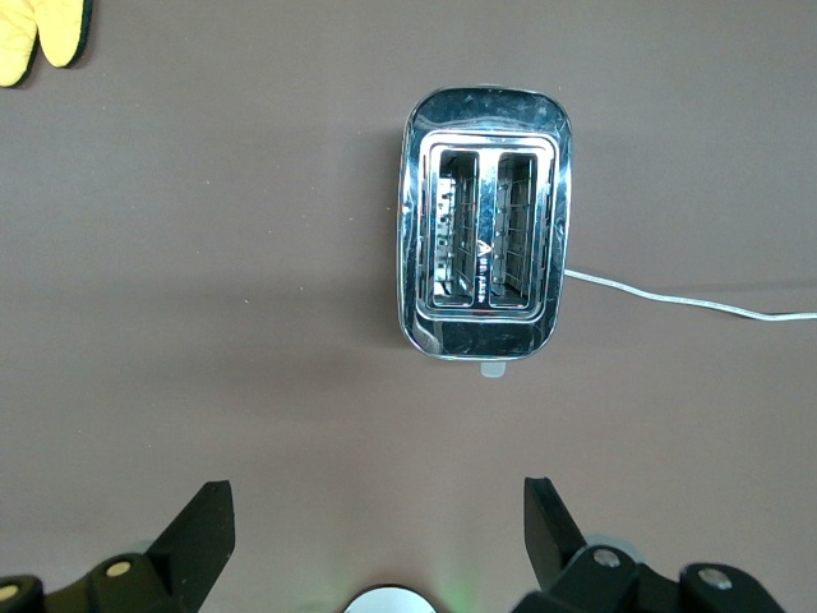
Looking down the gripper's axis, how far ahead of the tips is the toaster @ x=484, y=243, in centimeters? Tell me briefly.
Measured along the approach axis, the fingertips are short of the toaster @ x=484, y=243 by 29.8cm.

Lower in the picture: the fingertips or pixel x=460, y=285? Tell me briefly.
In the picture, the fingertips appear lower than pixel x=460, y=285.

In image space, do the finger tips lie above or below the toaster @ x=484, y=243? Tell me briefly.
In the photo, the finger tips are below the toaster @ x=484, y=243.

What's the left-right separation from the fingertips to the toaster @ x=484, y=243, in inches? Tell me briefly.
With respect to the gripper tips, the lateral displacement of the toaster @ x=484, y=243 is 3.1in right.

